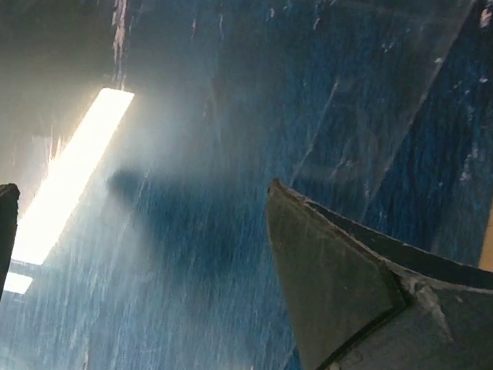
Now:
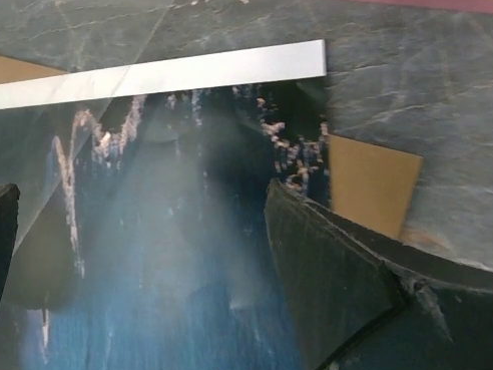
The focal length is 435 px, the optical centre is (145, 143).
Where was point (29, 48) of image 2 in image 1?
out of view
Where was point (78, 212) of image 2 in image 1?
[131, 8]
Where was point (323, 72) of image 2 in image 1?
out of view
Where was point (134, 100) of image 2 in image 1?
out of view
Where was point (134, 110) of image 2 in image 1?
out of view
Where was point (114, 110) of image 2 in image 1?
out of view
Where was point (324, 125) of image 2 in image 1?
out of view
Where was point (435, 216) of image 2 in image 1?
out of view
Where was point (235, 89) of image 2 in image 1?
out of view
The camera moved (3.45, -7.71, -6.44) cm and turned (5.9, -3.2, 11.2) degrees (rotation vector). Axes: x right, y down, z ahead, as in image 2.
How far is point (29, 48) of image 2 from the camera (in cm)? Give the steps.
Match in image 1: out of view, so can't triangulate
Depth: about 27.6 cm
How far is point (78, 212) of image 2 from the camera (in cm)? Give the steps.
Match in image 1: (131, 8)
Lens distortion: small
With the camera's turn undone = (131, 8) rotated by (-5.9, 3.2, -11.2) degrees = (134, 58)
Shift in y = 58 - 212 = -154 px
Pixels from centre = 58 - 143 = -85 px
Depth = (focal length * move down - pixels from centre * move ahead) / shift = (435 * (-7.71) - (-85) * (-6.44)) / (-154) = (-3353.85 - 547.4) / (-154) = -3901.25 / (-154) = 25.3 cm
